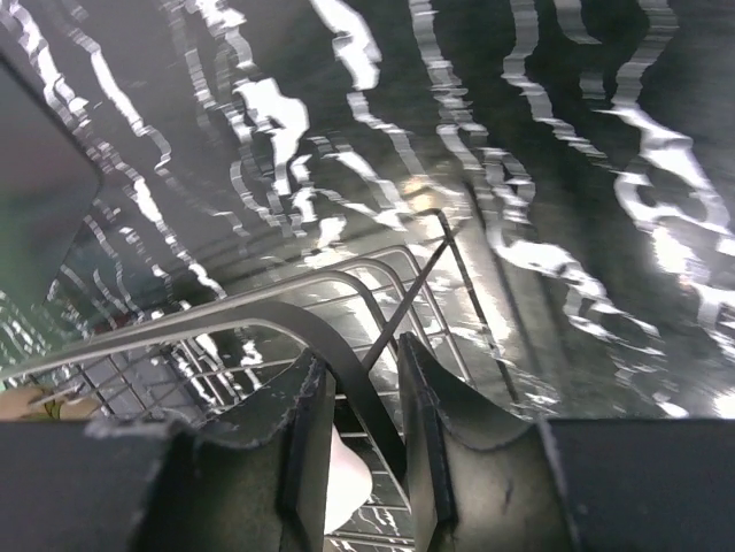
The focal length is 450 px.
The distance between the lens and the surface at (293, 510) is three inches.
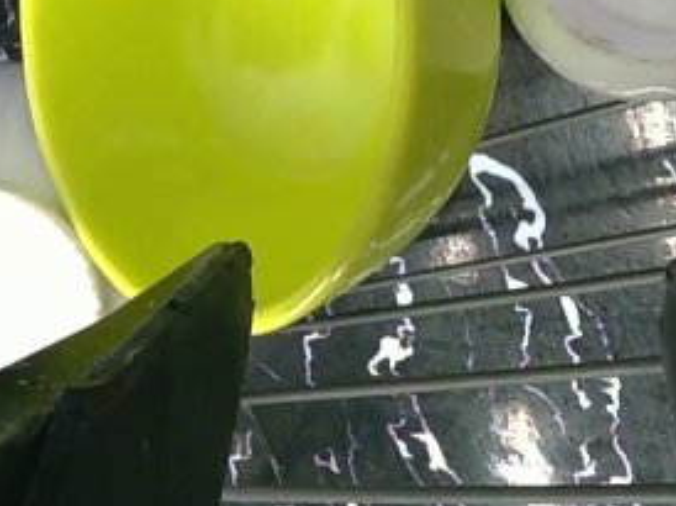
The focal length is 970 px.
The distance between the lens and the surface at (198, 50) is nine inches.
